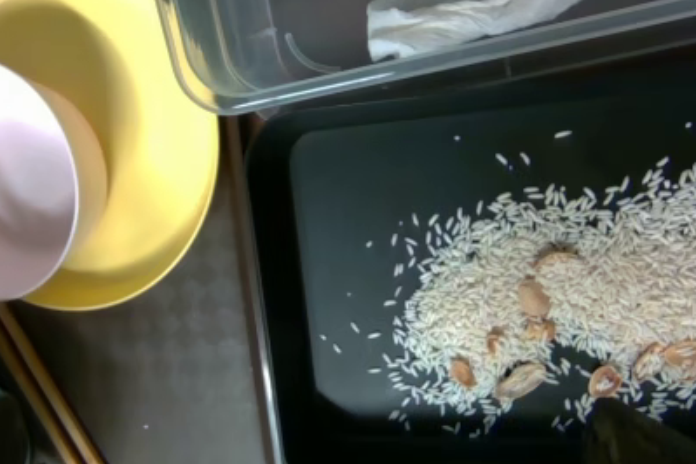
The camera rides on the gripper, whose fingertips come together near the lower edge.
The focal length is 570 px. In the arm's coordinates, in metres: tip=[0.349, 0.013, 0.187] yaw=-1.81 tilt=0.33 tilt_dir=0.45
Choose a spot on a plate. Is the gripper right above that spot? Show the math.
Plate: pixel (47, 11)
Going straight down, the gripper lands at: (383, 242)
Gap right in the image ≈ -0.180 m
Gap up in the image ≈ 0.118 m
Image right, in the arm's axes = (cos(yaw), sin(yaw)) = (cos(-1.81), sin(-1.81)) = (-0.237, -0.972)
Image up, in the arm's axes = (-sin(yaw), cos(yaw)) = (0.972, -0.237)
Move = gap right × image right + gap up × image up = -0.180 × (-0.237, -0.972) + 0.118 × (0.972, -0.237) = (0.157, 0.147) m
New position = tip + move = (0.349, 0.013) + (0.157, 0.147) = (0.506, 0.160) m
Distance to move = √(0.157² + 0.147²) = 0.215 m
Lined up (within 0.02 m)? 0.215 ≥ 0.02, so no
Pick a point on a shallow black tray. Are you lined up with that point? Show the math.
Shallow black tray: pixel (354, 164)
Going straight down, the gripper lands at: (383, 242)
Gap right in the image ≈ -0.015 m
Gap up in the image ≈ 0.039 m
Image right, in the arm's axes = (cos(yaw), sin(yaw)) = (cos(-1.81), sin(-1.81)) = (-0.237, -0.972)
Image up, in the arm's axes = (-sin(yaw), cos(yaw)) = (0.972, -0.237)
Move = gap right × image right + gap up × image up = -0.015 × (-0.237, -0.972) + 0.039 × (0.972, -0.237) = (0.041, 0.005) m
New position = tip + move = (0.349, 0.013) + (0.041, 0.005) = (0.390, 0.018) m
Distance to move = √(0.041² + 0.005²) = 0.041 m
Lined up (within 0.02 m)? 0.041 ≥ 0.02, so no
